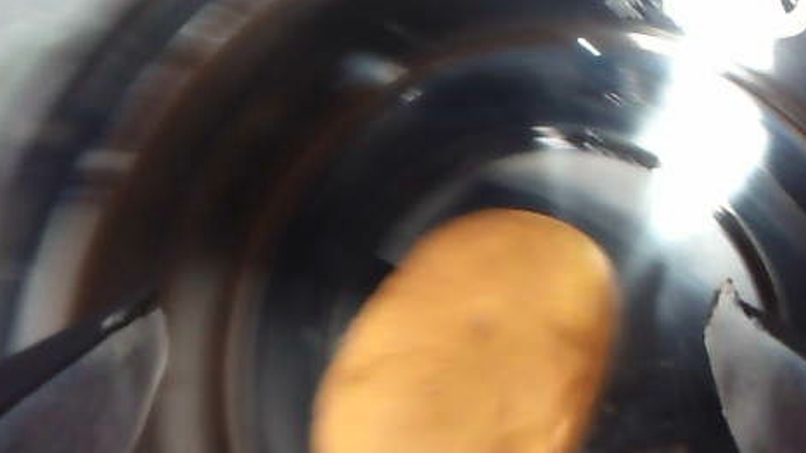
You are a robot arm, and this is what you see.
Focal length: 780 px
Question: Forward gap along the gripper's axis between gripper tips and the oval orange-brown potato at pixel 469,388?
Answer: 2.2 cm

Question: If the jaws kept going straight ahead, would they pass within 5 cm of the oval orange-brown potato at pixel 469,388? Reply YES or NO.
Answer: YES

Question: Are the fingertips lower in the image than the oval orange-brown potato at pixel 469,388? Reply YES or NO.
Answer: NO

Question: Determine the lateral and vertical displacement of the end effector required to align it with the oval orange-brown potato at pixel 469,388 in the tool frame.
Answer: 0.7 cm right and 3.3 cm down

